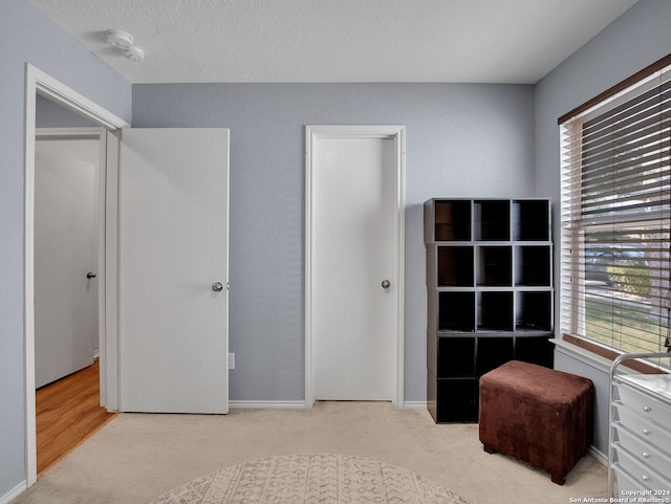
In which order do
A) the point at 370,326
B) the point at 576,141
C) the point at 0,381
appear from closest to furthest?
the point at 0,381, the point at 576,141, the point at 370,326

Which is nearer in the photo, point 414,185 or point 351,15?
point 351,15

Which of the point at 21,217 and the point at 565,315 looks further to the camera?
the point at 565,315

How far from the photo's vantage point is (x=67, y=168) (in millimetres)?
3721

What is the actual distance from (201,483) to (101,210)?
2354mm

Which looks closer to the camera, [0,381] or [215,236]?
[0,381]

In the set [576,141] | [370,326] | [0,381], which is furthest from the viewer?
[370,326]

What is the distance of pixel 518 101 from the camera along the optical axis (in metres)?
2.94

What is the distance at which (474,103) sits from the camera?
293cm

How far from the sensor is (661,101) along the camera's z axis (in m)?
1.86

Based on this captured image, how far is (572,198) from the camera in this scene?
100 inches

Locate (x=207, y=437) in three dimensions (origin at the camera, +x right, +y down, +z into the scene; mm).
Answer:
(-834, 1205, 2473)

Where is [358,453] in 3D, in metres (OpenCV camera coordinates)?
(0.14, 1.21, 2.29)

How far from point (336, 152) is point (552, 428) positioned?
2296mm

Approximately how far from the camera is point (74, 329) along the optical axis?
12.3ft

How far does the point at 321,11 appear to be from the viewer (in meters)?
2.04

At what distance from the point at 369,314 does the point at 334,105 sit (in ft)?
5.44

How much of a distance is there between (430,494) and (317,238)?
82.2 inches

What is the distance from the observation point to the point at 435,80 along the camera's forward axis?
288 cm

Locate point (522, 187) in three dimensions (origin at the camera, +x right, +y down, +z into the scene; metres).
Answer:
(1.44, -0.50, 2.94)

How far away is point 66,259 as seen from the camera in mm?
3676

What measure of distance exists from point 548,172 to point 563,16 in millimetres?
1031

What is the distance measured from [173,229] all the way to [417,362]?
2085 mm
